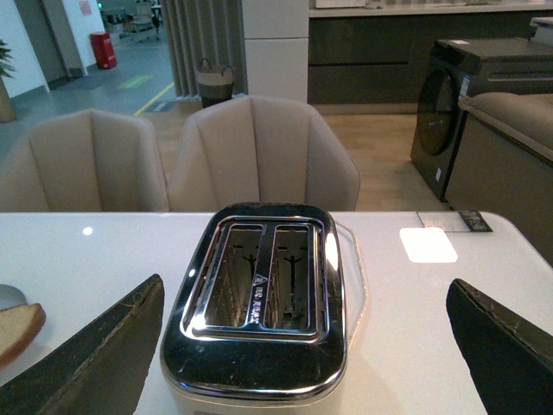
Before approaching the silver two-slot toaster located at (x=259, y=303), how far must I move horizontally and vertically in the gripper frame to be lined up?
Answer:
Left: 2.3cm, then down: 15.2cm
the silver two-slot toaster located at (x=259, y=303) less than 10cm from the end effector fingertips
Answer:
No
